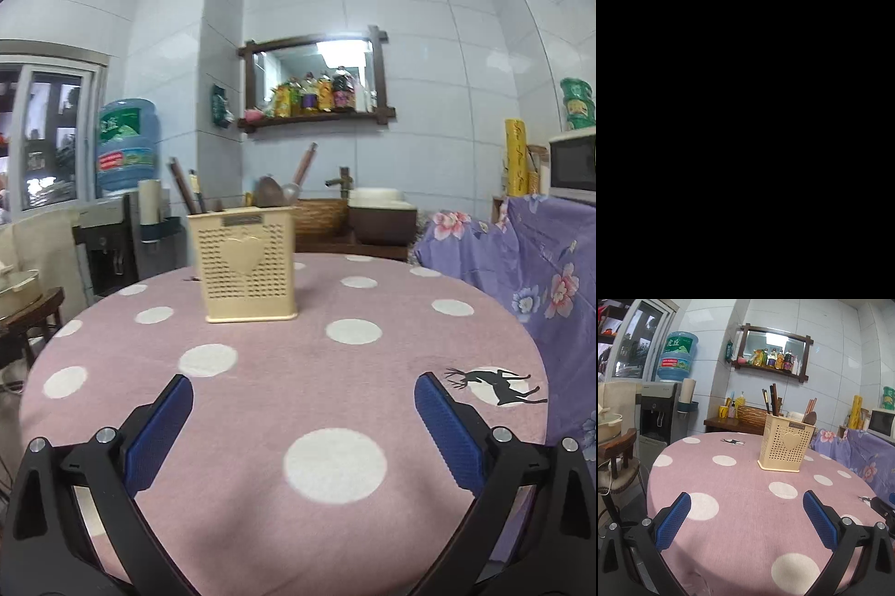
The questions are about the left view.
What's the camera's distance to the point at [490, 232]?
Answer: 754 millimetres
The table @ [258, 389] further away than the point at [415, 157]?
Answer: No
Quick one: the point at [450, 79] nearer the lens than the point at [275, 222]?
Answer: No
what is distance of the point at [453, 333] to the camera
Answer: 324 millimetres
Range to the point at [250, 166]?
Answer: 1333 millimetres
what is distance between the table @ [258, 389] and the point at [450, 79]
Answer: 1518 millimetres
